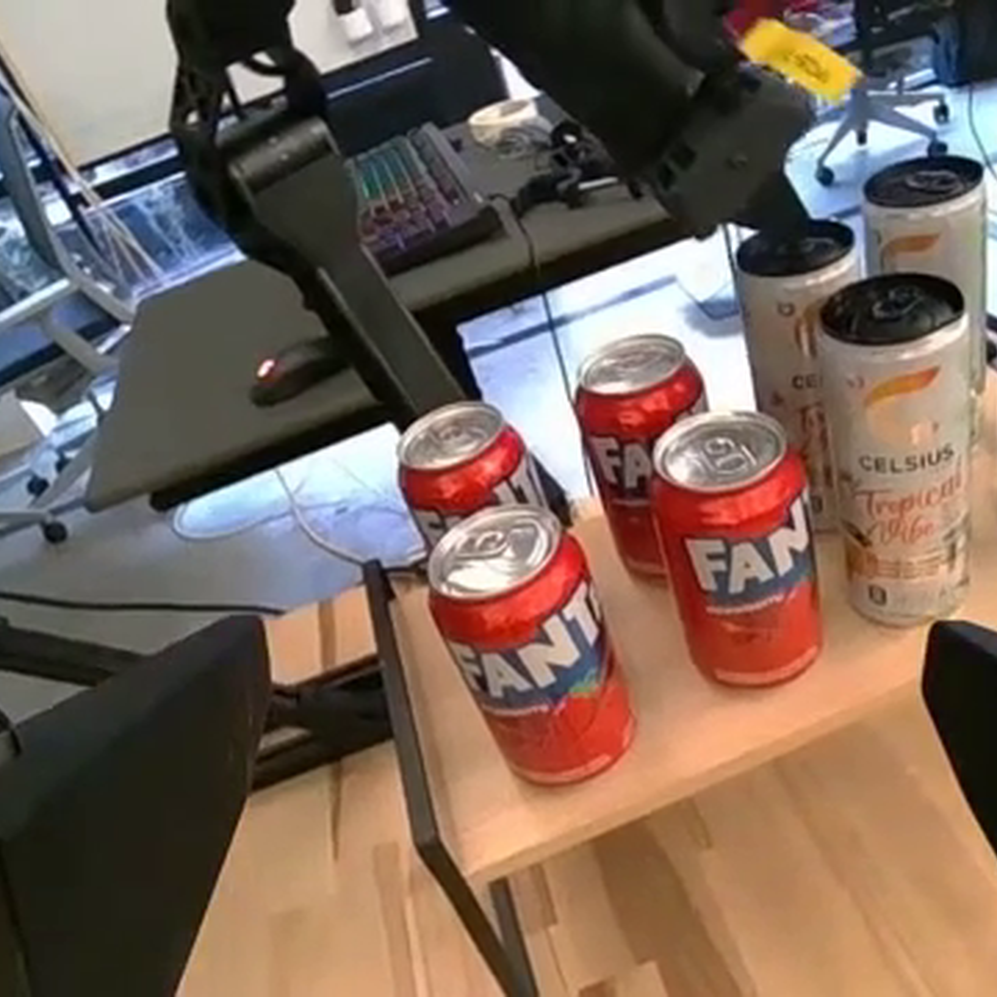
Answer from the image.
[request] The tall cans at (893, 447) right of the gripper? Write 1 for yes and 0 for no.
[reply] 1
